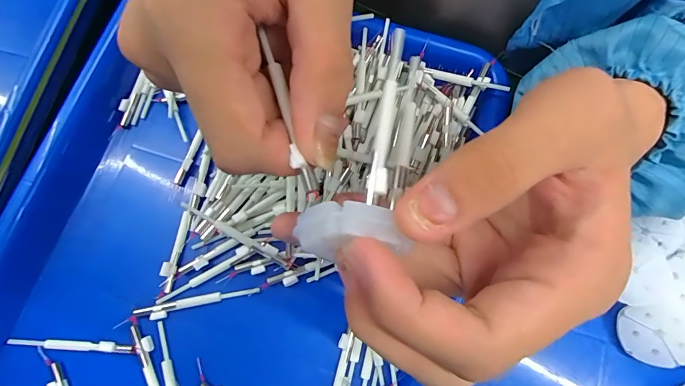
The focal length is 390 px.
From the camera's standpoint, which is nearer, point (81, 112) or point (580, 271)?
point (580, 271)

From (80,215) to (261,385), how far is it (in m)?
0.15

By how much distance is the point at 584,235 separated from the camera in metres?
0.11

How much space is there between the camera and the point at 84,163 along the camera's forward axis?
23.8 centimetres

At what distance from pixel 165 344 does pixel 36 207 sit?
104mm

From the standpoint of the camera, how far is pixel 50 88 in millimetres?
231

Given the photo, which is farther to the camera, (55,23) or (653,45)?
(55,23)

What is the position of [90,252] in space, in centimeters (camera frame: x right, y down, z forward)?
(-15.1, 3.6, 23.3)

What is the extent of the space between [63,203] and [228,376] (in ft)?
0.46

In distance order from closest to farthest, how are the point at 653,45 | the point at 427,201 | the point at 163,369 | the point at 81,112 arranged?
the point at 427,201, the point at 653,45, the point at 163,369, the point at 81,112

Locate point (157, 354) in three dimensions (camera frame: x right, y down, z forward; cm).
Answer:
(-10.2, 8.8, 21.3)

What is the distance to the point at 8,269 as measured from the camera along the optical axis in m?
0.20

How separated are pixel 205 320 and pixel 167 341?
0.075 feet

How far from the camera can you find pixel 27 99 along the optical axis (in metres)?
0.22

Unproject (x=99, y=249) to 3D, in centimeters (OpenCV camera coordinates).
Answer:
(-14.6, 3.4, 23.4)

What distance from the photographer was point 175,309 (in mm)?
220

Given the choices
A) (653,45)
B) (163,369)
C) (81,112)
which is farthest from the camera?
(81,112)

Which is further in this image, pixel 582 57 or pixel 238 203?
pixel 238 203

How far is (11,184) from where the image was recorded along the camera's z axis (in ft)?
0.73

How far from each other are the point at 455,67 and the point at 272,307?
186 mm

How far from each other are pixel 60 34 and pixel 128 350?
190 millimetres

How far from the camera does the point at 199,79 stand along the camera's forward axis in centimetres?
11.3

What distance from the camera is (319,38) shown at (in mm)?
122
